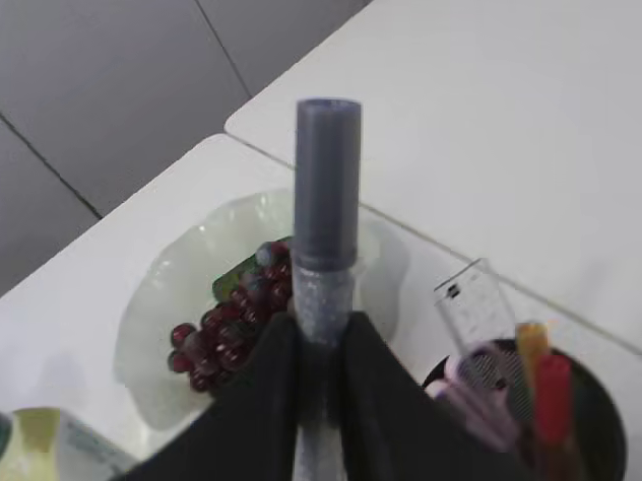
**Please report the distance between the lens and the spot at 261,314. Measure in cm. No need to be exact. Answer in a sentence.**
From where the picture was taken, the spot at 261,314 is about 35 cm away.

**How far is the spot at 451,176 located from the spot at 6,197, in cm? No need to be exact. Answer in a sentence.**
The spot at 451,176 and the spot at 6,197 are 86 cm apart.

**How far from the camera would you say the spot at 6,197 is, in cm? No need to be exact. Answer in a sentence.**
Seen from the camera, the spot at 6,197 lies at a depth of 95 cm.

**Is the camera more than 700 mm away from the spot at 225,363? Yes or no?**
no

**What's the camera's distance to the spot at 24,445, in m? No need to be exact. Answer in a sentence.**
The spot at 24,445 lies at roughly 0.25 m from the camera.

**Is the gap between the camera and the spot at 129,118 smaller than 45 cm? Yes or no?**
no

